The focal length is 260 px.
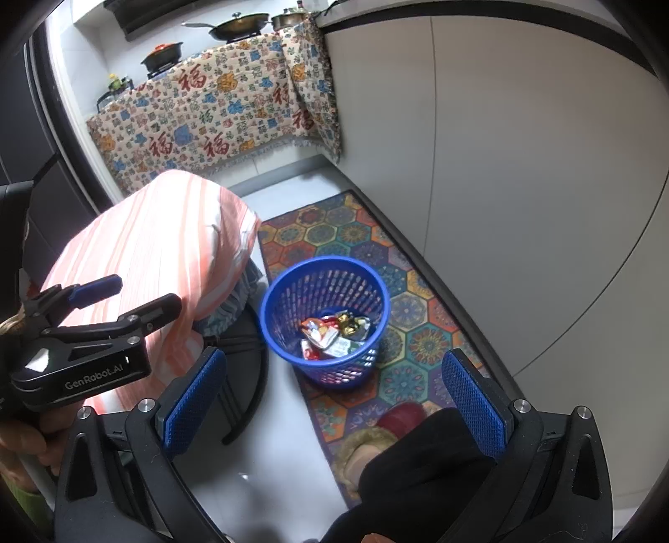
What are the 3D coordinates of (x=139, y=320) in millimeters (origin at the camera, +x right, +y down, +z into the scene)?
(-110, 26, 115)

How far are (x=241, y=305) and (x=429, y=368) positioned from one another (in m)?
0.507

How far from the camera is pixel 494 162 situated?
1.053 ft

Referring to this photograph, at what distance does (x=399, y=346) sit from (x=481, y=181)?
1.528 feet

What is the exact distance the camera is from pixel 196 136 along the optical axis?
0.913 metres

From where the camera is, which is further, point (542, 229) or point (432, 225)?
point (432, 225)

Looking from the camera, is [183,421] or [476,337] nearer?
[183,421]

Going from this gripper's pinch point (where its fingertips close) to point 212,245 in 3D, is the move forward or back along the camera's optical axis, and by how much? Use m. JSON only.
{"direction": "forward", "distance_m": 0.214}

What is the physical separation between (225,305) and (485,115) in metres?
0.612

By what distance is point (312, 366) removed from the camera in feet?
1.349

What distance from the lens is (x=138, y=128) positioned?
75.0 centimetres

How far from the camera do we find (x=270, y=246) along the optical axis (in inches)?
39.06

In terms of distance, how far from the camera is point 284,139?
1118 mm

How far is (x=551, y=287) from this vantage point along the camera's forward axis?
29.8 centimetres

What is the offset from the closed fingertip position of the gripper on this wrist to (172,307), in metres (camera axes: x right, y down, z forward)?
(-0.109, -0.015, 0.021)

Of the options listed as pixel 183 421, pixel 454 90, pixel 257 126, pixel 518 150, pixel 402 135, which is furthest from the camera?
pixel 257 126

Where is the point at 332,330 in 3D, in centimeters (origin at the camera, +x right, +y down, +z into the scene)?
(0.2, 12.9, 60.2)

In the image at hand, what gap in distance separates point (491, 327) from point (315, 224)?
0.761m

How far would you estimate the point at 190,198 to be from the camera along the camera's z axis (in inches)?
16.38

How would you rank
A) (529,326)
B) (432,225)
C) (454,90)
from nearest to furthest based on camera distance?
1. (454,90)
2. (529,326)
3. (432,225)

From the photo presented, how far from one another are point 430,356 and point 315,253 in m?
0.532

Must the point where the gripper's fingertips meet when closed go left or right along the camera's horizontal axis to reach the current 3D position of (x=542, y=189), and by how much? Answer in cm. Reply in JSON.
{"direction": "right", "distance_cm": 29.3}

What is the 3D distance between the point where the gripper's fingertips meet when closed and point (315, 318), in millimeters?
572

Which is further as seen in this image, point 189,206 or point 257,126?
point 257,126

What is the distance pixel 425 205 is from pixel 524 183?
0.308 m

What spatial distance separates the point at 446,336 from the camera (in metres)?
0.656

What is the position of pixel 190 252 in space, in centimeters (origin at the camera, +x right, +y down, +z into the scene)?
(-19.8, -3.3, 32.2)
